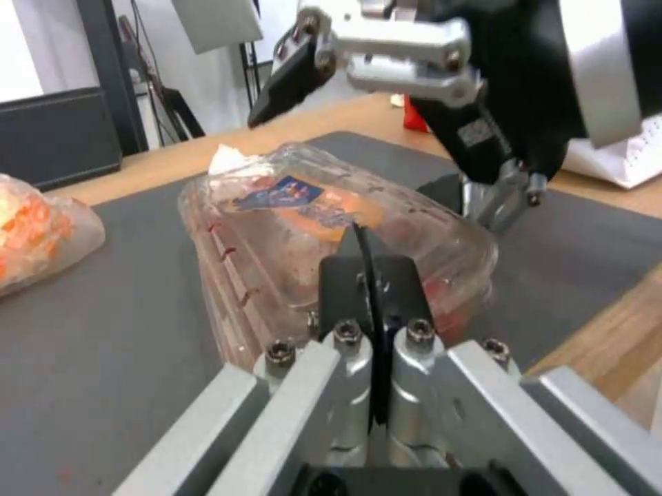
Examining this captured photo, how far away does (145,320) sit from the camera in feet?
0.615

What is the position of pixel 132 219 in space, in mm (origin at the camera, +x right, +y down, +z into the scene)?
(-191, -22, 319)

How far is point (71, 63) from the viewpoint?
0.733m

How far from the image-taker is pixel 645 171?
0.216m

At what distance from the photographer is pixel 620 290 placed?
0.150m

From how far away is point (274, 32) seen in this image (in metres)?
2.576

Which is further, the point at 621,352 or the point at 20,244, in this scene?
the point at 20,244

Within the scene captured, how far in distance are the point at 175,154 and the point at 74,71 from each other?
0.404 meters

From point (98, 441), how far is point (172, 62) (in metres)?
2.783

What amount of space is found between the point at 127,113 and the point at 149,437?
73.6 centimetres

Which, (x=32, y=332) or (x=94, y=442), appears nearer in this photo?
(x=94, y=442)

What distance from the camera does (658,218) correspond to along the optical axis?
7.43 inches

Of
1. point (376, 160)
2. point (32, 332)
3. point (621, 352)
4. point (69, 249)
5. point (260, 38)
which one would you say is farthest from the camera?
point (260, 38)

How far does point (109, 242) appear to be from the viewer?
0.284 m

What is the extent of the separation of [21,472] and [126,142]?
72.0 cm

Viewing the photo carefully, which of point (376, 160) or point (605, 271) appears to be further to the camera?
point (376, 160)

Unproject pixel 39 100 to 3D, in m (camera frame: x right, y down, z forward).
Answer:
(-0.391, -0.151, 0.443)

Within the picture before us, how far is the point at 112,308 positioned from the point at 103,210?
7.83 inches

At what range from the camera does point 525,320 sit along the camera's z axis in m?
0.145

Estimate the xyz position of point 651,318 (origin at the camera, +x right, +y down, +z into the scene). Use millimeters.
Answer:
(134, 21, 138)

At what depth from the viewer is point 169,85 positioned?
2485 millimetres

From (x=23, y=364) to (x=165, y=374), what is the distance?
0.087m

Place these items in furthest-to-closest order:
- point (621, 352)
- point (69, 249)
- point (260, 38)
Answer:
point (260, 38) > point (69, 249) > point (621, 352)
